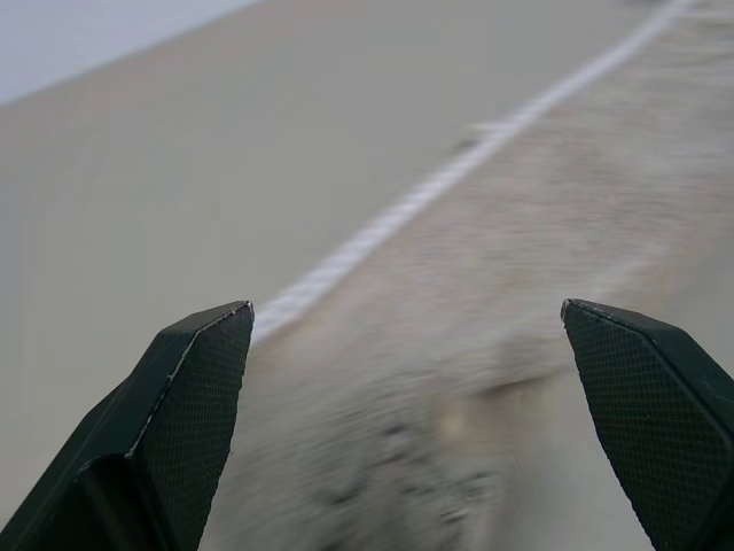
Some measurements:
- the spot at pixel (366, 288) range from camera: 19.0 centimeters
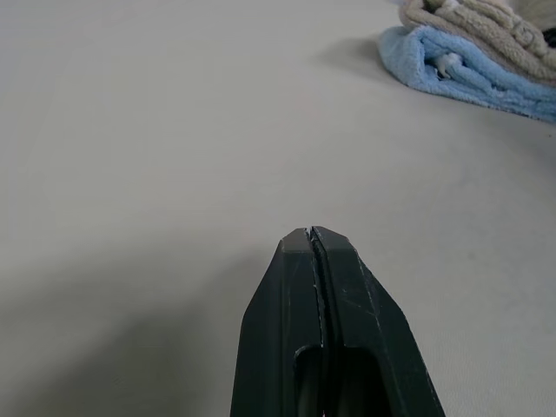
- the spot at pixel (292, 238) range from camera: 8.6 centimeters
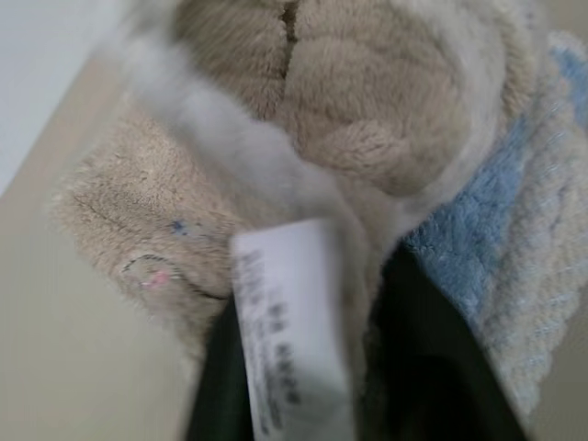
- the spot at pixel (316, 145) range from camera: 7.1 centimeters
